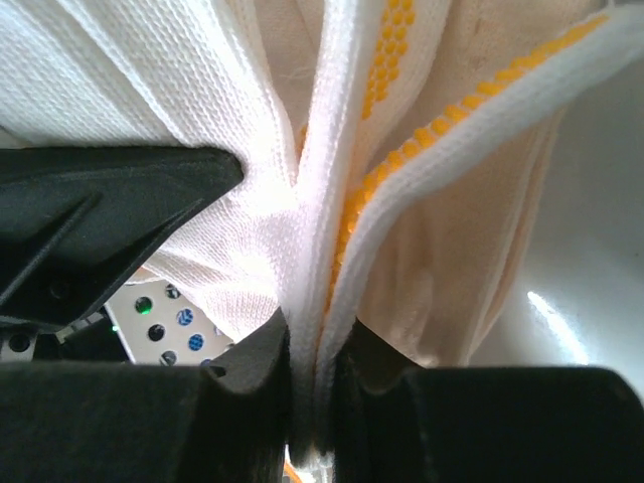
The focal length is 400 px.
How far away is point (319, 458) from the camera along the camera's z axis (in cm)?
10.0

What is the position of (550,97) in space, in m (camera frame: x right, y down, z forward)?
(0.041, -0.027, 0.070)

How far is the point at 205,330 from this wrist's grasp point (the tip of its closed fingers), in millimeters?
89

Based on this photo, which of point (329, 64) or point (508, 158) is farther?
point (508, 158)

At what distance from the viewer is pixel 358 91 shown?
0.082m

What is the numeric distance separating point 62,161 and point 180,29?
0.138 feet

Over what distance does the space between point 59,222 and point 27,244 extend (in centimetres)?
1.4

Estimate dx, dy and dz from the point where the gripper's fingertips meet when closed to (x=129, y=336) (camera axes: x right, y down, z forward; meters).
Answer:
(-0.089, 0.023, 0.036)

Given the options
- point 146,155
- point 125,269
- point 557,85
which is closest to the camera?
point 557,85

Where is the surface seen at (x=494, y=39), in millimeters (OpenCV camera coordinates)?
(45, -54, 103)

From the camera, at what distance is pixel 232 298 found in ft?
0.529

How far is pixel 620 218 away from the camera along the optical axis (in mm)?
102

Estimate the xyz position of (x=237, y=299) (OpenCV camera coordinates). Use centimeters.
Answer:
(-3.4, 2.2, 16.0)

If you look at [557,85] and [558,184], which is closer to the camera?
[557,85]

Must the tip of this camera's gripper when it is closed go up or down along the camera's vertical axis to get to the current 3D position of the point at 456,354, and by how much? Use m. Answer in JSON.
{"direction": "down", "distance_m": 0.018}

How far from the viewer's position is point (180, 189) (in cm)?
10.7

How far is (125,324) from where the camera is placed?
0.601ft

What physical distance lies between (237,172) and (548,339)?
0.368ft

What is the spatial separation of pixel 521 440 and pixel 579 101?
99 mm

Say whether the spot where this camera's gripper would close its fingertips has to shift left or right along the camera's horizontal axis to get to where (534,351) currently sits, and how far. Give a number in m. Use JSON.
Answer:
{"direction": "right", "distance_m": 0.075}

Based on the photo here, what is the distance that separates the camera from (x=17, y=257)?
11.1cm

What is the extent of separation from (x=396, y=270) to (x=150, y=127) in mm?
85

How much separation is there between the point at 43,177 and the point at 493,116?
3.91 inches

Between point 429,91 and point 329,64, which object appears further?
point 429,91

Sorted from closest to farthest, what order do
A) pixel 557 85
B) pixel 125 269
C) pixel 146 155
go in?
pixel 557 85 < pixel 146 155 < pixel 125 269

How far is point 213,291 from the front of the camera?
0.163 metres

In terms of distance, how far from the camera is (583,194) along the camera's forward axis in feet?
0.346
